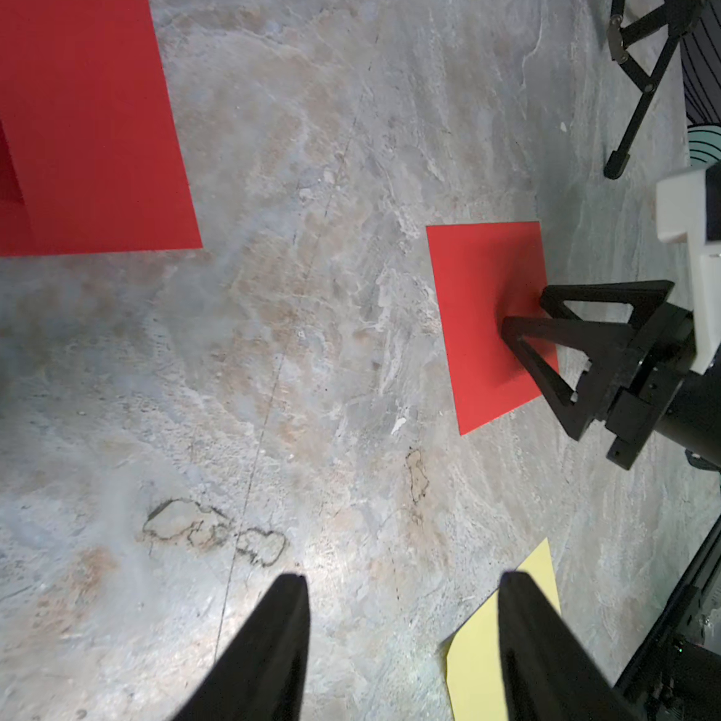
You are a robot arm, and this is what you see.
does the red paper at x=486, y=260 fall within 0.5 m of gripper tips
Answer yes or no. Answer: yes
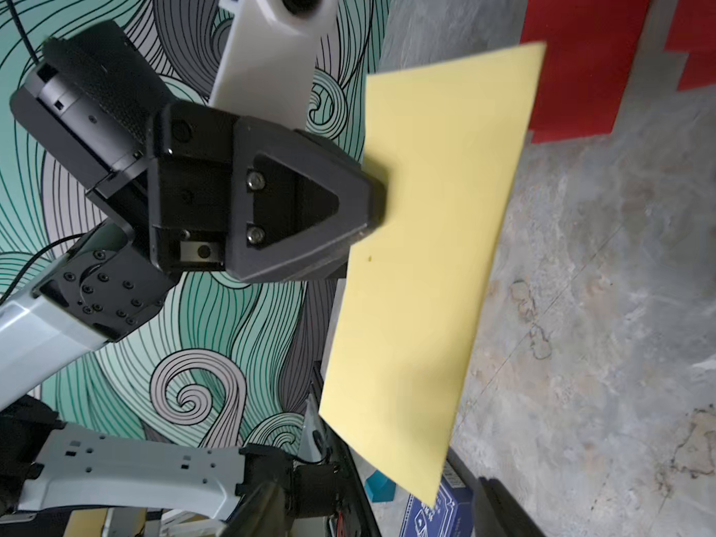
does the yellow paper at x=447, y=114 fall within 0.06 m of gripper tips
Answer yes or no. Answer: no
